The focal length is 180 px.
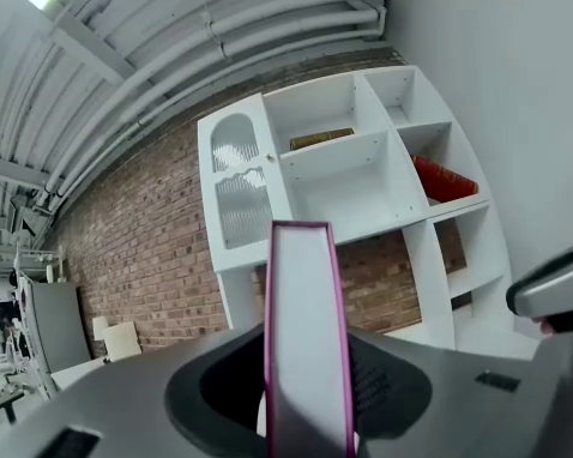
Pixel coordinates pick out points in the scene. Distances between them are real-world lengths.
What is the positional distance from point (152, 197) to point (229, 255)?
3.183 feet

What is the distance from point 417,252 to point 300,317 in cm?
69.5

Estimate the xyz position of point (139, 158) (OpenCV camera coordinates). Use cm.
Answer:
(-119.7, -58.3, 121.4)

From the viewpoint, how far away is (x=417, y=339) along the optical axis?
57.2cm

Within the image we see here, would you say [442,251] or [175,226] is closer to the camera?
[442,251]

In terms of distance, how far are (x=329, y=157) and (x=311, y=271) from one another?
25.42 inches

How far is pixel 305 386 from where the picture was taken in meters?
0.06

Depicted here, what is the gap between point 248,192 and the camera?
58.8 centimetres

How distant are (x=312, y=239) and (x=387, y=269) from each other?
0.80 m

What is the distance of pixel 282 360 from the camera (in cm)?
6.5

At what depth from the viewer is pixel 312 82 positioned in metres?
0.62

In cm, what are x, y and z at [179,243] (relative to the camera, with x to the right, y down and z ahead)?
(-63.7, 8.4, 99.0)

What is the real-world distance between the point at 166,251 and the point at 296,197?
86.3 centimetres

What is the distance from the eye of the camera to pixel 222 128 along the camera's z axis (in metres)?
0.66

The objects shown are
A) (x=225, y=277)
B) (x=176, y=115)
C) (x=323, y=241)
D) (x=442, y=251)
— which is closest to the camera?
(x=323, y=241)

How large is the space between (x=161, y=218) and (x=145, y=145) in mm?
738

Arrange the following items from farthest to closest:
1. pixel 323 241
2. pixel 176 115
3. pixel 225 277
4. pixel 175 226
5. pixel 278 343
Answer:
1. pixel 176 115
2. pixel 175 226
3. pixel 225 277
4. pixel 323 241
5. pixel 278 343

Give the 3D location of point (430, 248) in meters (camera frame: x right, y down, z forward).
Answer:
(0.453, 0.058, 0.474)

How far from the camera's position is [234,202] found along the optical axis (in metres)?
0.59

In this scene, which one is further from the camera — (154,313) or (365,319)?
(154,313)

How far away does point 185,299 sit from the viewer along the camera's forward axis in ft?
3.07

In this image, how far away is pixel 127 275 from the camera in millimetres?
1073

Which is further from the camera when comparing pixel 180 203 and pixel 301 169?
pixel 180 203
